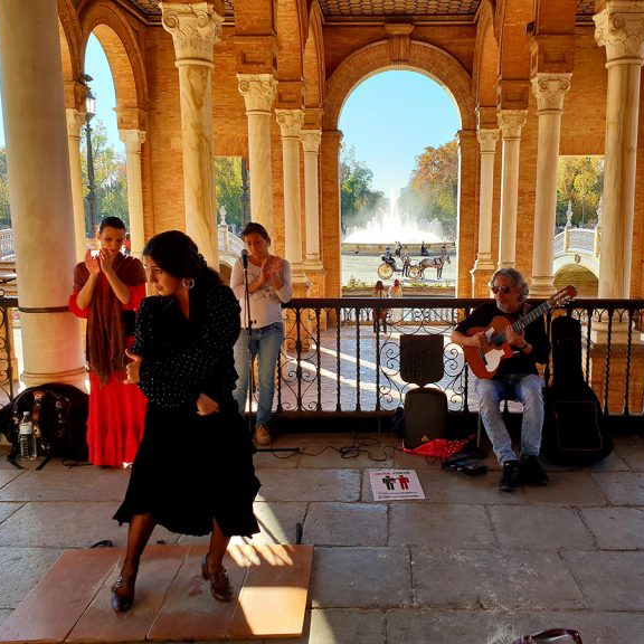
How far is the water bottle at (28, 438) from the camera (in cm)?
468.4
